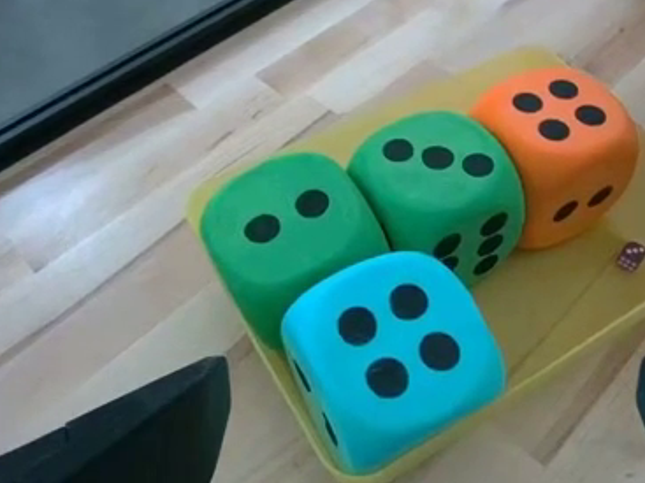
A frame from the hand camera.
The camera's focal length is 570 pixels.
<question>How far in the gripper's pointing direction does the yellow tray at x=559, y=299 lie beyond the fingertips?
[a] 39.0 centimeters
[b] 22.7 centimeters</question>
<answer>[b]</answer>
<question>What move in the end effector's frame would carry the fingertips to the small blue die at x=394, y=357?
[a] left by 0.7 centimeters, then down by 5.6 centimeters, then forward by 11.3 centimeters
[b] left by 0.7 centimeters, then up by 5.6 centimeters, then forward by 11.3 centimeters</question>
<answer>[a]</answer>
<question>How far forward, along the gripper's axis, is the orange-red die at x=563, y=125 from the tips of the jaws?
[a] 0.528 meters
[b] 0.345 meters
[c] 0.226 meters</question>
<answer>[c]</answer>
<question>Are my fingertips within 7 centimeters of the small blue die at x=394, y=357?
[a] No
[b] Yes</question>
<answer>[a]</answer>
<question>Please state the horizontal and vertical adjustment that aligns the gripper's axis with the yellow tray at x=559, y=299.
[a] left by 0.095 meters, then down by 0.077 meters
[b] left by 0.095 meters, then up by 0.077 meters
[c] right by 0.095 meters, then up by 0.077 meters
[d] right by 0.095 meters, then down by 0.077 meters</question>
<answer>[d]</answer>
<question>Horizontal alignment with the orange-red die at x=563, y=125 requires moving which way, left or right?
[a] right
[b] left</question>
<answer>[a]</answer>
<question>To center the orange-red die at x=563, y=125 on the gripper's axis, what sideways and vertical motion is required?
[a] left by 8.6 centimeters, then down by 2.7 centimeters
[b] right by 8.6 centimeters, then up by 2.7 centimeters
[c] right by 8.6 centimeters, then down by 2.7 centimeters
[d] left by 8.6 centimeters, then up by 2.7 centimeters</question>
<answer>[b]</answer>
